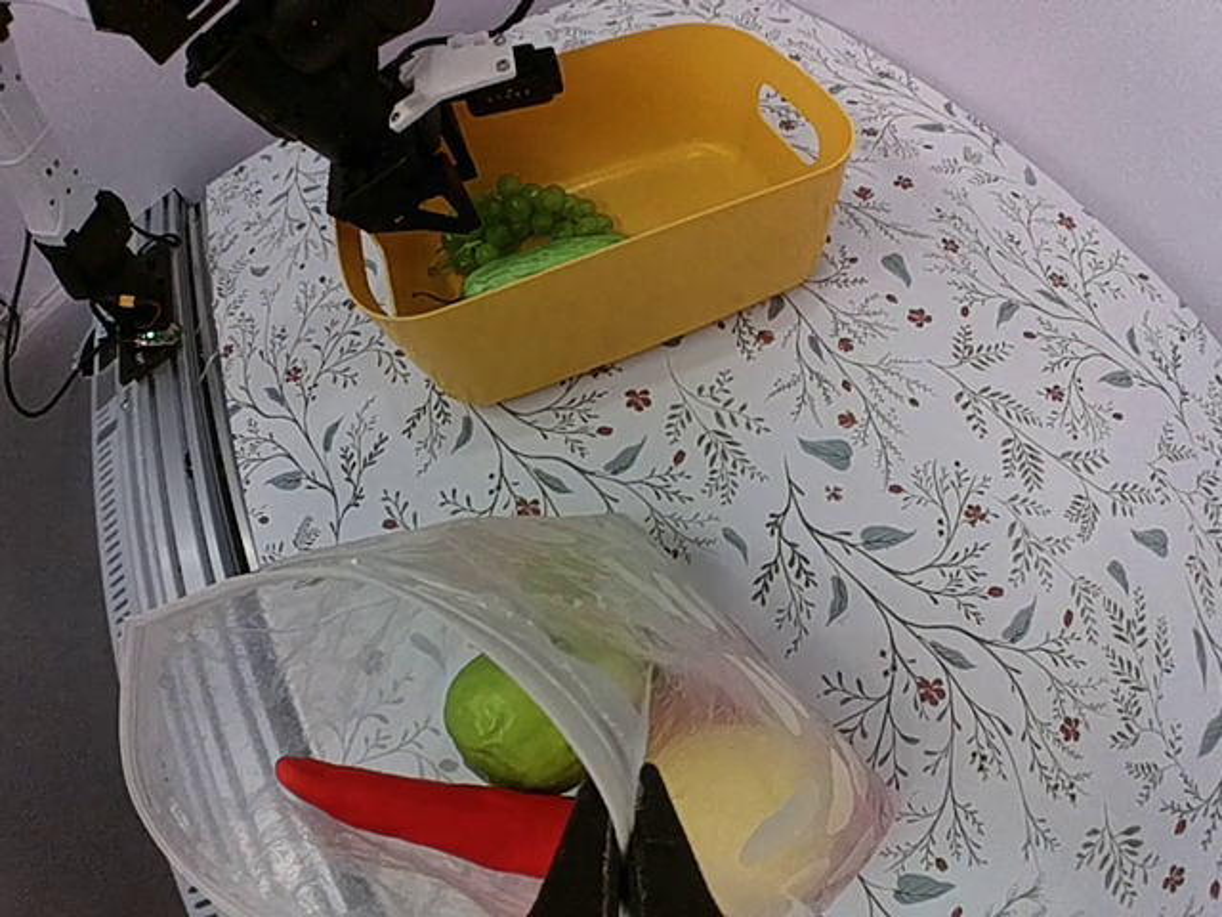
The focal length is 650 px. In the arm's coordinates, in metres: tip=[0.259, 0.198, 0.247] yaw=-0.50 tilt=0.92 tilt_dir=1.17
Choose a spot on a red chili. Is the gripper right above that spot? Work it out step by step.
Red chili: pixel (499, 830)
Where the gripper would land: (684, 767)
Offset right in the image: about -0.034 m
Offset up in the image: about -0.012 m
Image right, in the arm's axes = (cos(yaw), sin(yaw)) = (cos(-0.50), sin(-0.50)) = (0.878, -0.479)
Image up, in the arm's axes = (-sin(yaw), cos(yaw)) = (0.479, 0.878)
Move = offset right * image right + offset up * image up = -0.034 * (0.878, -0.479) + (-0.012) * (0.479, 0.878) = (-0.036, 0.006) m
Target = tip + move = (0.259, 0.198) + (-0.036, 0.006) = (0.223, 0.204) m
Length of the move = sqrt((-0.036)^2 + 0.006^2) = 0.036 m
Lined up (within 0.02 m)? 0.036 >= 0.02, so no
